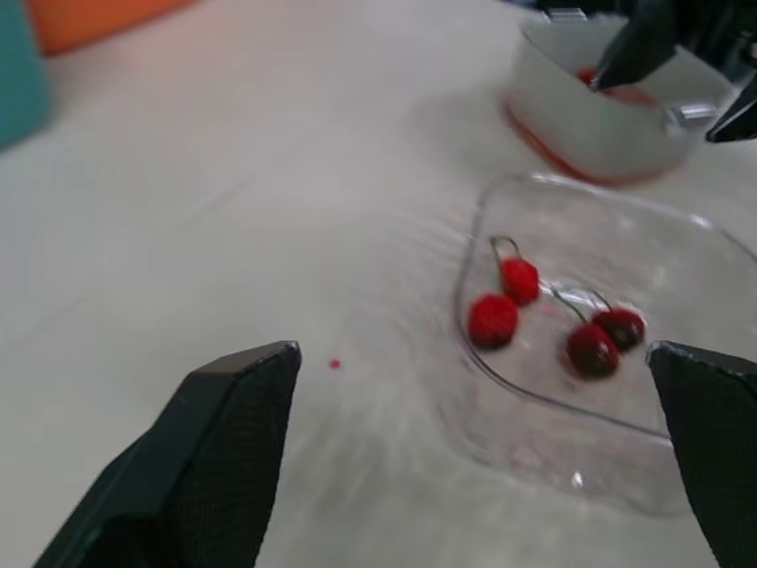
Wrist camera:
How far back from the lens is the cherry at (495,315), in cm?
28.9 cm
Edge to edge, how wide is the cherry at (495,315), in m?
0.028 m
